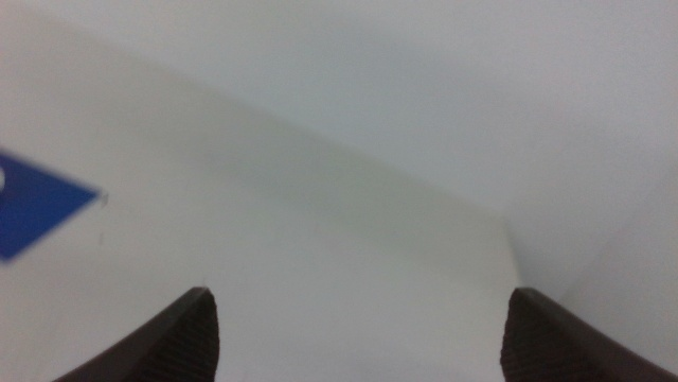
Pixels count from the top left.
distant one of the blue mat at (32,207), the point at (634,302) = The point at (634,302).
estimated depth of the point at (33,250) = 31 cm.
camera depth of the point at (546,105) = 60 cm.
